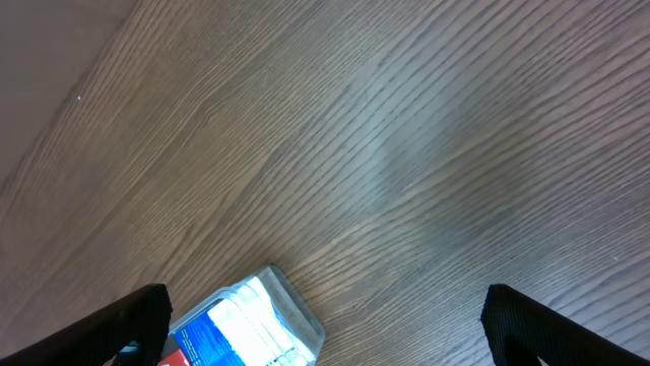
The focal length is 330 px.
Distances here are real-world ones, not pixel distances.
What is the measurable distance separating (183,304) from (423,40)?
1.425 ft

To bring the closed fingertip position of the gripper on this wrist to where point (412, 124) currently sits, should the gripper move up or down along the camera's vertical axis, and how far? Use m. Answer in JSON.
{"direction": "up", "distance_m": 0.091}

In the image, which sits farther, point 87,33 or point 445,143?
point 87,33

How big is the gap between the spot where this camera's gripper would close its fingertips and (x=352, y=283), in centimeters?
28.6

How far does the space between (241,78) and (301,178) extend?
0.434ft

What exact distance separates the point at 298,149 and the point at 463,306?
23.8 cm

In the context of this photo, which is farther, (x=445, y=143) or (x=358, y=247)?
(x=358, y=247)

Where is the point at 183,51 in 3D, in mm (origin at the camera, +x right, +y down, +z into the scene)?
(-165, -155, 391)

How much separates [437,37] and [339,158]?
0.149 meters

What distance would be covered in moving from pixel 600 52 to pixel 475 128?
4.40 inches

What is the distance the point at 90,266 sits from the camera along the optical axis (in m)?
0.487

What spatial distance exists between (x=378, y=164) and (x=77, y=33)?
15.27 inches

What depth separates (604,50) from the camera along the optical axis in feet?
0.893

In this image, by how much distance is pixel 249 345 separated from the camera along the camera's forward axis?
0.363m

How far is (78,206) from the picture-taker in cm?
47.8

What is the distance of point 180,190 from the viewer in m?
0.420

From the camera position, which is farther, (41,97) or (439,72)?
(41,97)

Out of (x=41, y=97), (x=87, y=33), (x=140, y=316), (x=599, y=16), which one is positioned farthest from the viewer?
(x=41, y=97)

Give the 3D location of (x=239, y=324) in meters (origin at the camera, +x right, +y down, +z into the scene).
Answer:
(-0.092, 0.158, 0.363)

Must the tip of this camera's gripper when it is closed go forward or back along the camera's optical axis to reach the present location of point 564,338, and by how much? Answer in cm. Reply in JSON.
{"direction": "back", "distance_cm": 3.2}

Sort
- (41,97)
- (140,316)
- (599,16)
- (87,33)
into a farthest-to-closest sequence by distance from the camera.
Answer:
(41,97)
(87,33)
(599,16)
(140,316)

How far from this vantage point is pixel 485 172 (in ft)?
1.024

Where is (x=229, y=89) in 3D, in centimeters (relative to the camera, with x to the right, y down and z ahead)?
(-10.8, -10.6, 38.0)

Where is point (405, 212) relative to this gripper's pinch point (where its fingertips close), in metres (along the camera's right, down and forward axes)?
(0.086, -0.003, 0.245)

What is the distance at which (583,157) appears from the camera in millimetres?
287

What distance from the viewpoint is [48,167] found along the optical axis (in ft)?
1.593

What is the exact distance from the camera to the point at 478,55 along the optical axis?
0.985 ft
